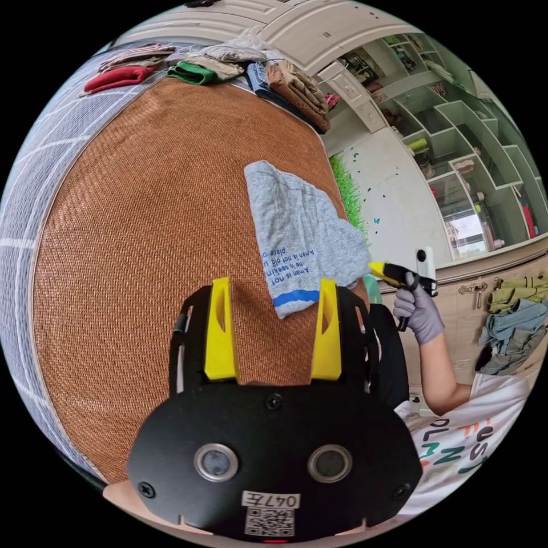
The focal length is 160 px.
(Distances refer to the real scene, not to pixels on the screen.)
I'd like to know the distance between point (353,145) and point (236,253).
126 inches

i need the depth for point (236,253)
14 inches

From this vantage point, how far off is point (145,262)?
9 inches

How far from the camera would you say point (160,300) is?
9 inches

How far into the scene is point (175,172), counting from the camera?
11 inches

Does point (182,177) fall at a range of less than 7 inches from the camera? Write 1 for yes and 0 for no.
0

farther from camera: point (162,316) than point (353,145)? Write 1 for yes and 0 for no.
0

